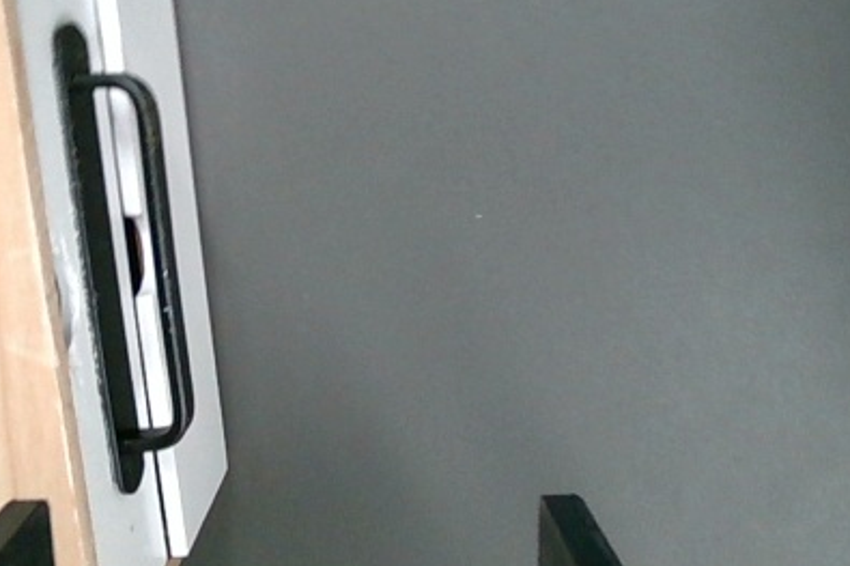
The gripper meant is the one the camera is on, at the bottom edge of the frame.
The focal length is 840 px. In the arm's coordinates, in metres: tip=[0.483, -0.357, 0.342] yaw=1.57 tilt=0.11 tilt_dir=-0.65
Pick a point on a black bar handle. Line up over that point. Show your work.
Black bar handle: pixel (160, 437)
Where the gripper would land: (372, 238)
Offset right in the picture ≈ -0.089 m
Offset up in the picture ≈ -0.061 m
Picture right, in the arm's axes = (cos(yaw), sin(yaw)) = (cos(1.57), sin(1.57)) = (0.001, 1.000)
Picture up, in the arm's axes = (-sin(yaw), cos(yaw)) = (-1.000, 0.001)
Move = offset right * picture right + offset up * picture up = -0.089 * (0.001, 1.000) + (-0.061) * (-1.000, 0.001) = (0.061, -0.089) m
Goal = tip + move = (0.483, -0.357) + (0.061, -0.089) = (0.544, -0.446) m
Length of the move = sqrt(0.061^2 + (-0.089)^2) = 0.108 m
Lined up before the move (within 0.02 m)? 0.108 >= 0.02, so no
